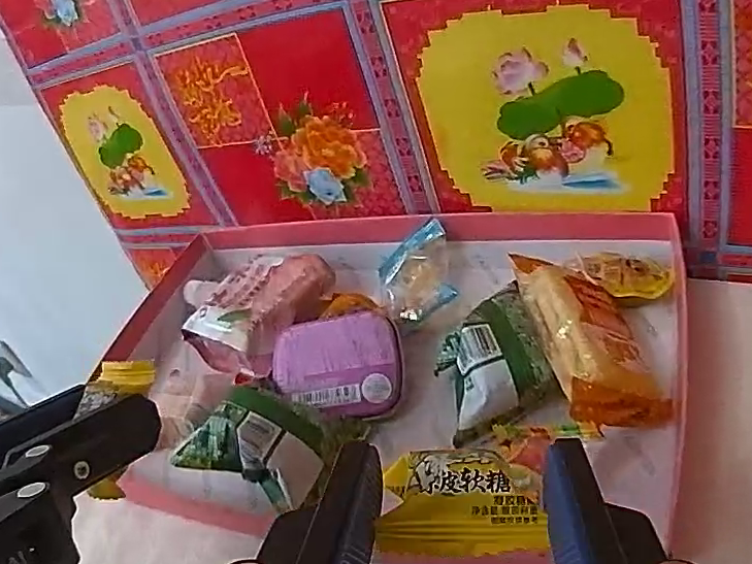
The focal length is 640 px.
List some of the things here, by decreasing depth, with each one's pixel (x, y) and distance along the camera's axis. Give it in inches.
1. clear plastic packet: [414, 283]; 11.9 in
2. pink snack packet: [237, 328]; 11.3 in
3. pink snack packet: [348, 365]; 10.5 in
4. green snack packet: [497, 361]; 9.5 in
5. green snack packet: [279, 444]; 9.0 in
6. orange snack packet: [595, 357]; 8.7 in

